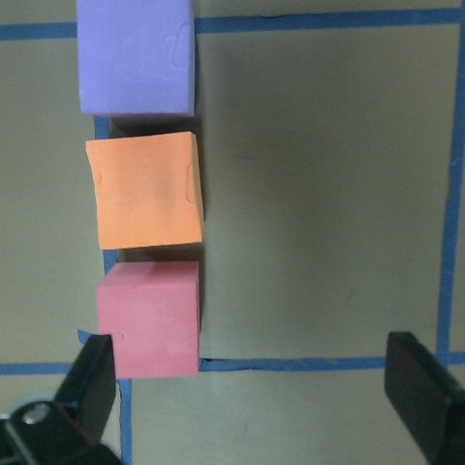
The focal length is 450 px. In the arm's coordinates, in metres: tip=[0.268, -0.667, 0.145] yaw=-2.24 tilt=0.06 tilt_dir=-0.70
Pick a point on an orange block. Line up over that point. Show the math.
Orange block: pixel (145, 176)
Spot straight below the gripper: (238, 251)
Gap right in the picture ≈ -0.053 m
Gap up in the picture ≈ 0.055 m
Picture right, in the arm's axes = (cos(yaw), sin(yaw)) = (cos(-2.24), sin(-2.24)) = (-0.620, -0.784)
Picture up, in the arm's axes = (-sin(yaw), cos(yaw)) = (0.784, -0.620)
Move = gap right × picture right + gap up × picture up = -0.053 × (-0.620, -0.784) + 0.055 × (0.784, -0.620) = (0.076, 0.007) m
Goal = tip + move = (0.268, -0.667) + (0.076, 0.007) = (0.344, -0.660) m
Length of the move = √(0.076² + 0.007²) = 0.076 m
Already lined up (within 0.02 m)? 0.076 ≥ 0.02, so no
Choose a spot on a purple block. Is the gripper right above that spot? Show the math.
Purple block: pixel (135, 43)
Spot straight below the gripper: (238, 251)
Gap right in the picture ≈ -0.055 m
Gap up in the picture ≈ 0.124 m
Picture right, in the arm's axes = (cos(yaw), sin(yaw)) = (cos(-2.24), sin(-2.24)) = (-0.620, -0.784)
Picture up, in the arm's axes = (-sin(yaw), cos(yaw)) = (0.784, -0.620)
Move = gap right × picture right + gap up × picture up = -0.055 × (-0.620, -0.784) + 0.124 × (0.784, -0.620) = (0.131, -0.034) m
Goal = tip + move = (0.268, -0.667) + (0.131, -0.034) = (0.399, -0.701) m
Length of the move = √(0.131² + (-0.034)²) = 0.135 m
Lined up (within 0.02 m)? 0.135 ≥ 0.02, so no
